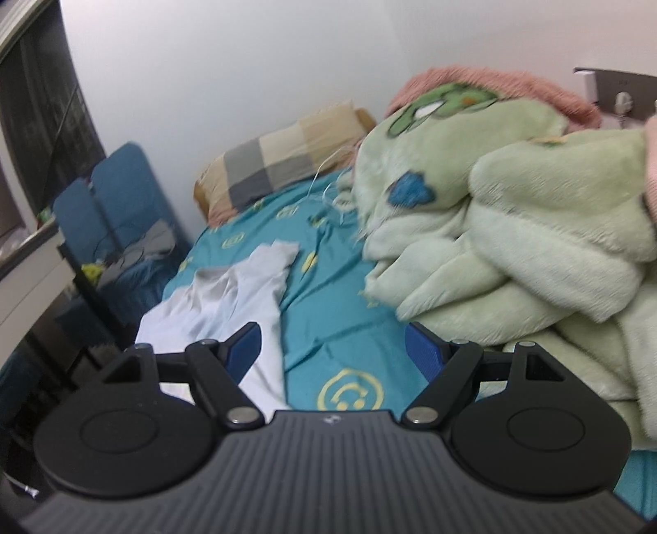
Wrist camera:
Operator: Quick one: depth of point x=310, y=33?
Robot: ~109.1 cm
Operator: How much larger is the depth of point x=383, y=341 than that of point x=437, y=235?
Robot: ~8.2 cm
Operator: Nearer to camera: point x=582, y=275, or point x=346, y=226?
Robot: Point x=582, y=275
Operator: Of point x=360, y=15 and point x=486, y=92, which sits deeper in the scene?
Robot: Point x=360, y=15
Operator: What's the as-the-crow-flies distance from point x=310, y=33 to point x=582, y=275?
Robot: ~139.8 cm
